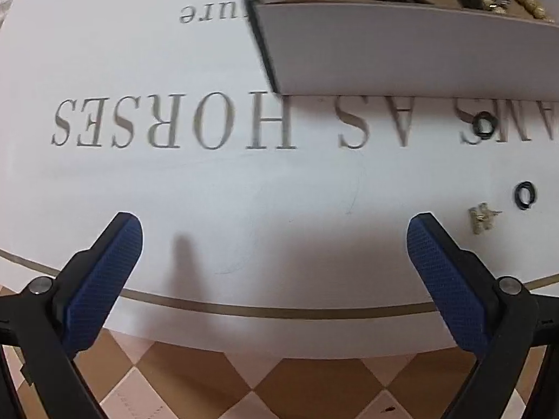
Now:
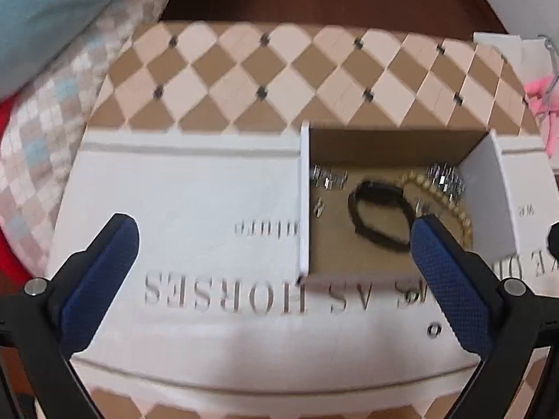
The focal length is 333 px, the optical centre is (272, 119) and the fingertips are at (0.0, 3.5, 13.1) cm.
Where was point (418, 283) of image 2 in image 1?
[491, 105]
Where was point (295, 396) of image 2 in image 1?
[273, 317]
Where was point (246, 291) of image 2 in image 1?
[190, 109]
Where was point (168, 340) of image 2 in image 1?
[71, 201]
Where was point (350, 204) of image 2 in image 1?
out of view
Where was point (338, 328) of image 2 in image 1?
[353, 179]
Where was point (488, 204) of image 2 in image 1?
out of view
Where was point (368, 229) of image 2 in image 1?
out of view
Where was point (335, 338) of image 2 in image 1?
[348, 197]
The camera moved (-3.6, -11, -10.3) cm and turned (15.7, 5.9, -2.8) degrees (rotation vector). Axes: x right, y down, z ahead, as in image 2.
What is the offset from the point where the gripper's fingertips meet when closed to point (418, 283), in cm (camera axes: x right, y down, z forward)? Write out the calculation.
Match in image 1: (491, 105)
Lens distortion: too large to triangulate
Estimated depth ≈ 25.2 cm
Right of the camera ≈ 13.1 cm
Down from the camera ≈ 14.7 cm
Offset = (right, down, depth) - fingertips = (13.1, 14.7, 25.2) - (0.0, 3.5, 13.1) = (13.1, 11.2, 12.1) cm
If I closed now, would that point be between the fingertips? no
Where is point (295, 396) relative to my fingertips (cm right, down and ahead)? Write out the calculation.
Match in image 1: (273, 317)
Lens distortion: too large to triangulate
Estimated depth ≈ 20.0 cm
Right of the camera ≈ 1.8 cm
Down from the camera ≈ 22.4 cm
Offset = (right, down, depth) - fingertips = (1.8, 22.4, 20.0) - (0.0, 3.5, 13.1) = (1.8, 18.9, 6.9) cm
If I closed now, would that point be between the fingertips? no
